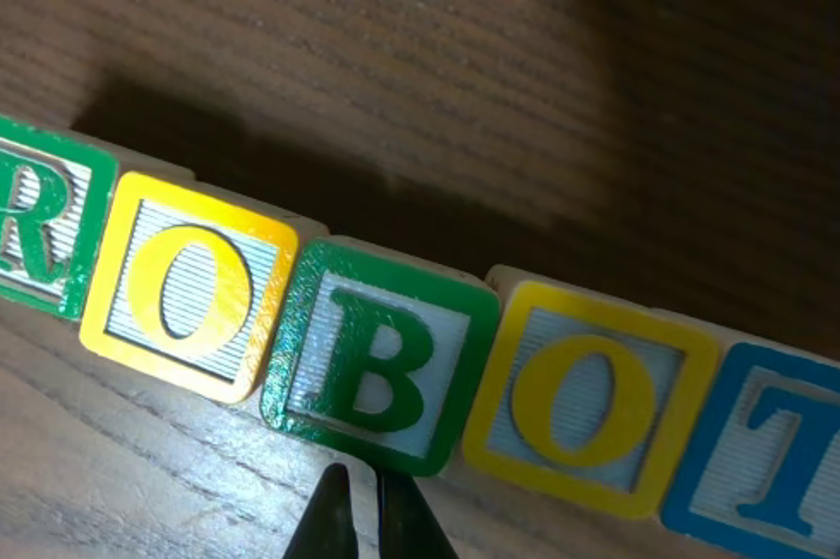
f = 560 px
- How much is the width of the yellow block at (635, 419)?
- 1.2 in
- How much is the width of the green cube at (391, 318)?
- 1.2 in
